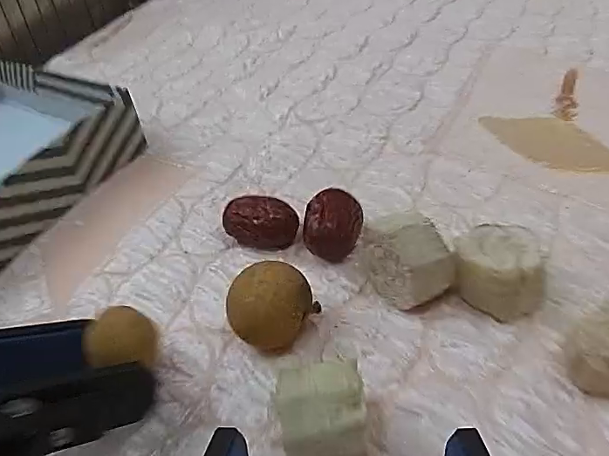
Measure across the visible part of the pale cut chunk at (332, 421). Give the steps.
Actual size ~ 2.1 cm
Edge pixels: (280, 432), (368, 414)
Size in pixels = sqrt((368 - 280)**2 + (432 - 414)**2) = 90 px
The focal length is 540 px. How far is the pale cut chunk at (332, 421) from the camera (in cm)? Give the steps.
Depth = focal length * actual size / size in pixels = 540 * 2.1 / 90 = 12.6 cm
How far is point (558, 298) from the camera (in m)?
0.169
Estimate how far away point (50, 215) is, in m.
0.226
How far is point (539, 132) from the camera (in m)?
0.231
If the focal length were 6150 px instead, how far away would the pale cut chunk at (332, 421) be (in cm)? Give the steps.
Depth = focal length * actual size / size in pixels = 6150 * 2.1 / 90 = 143.5 cm
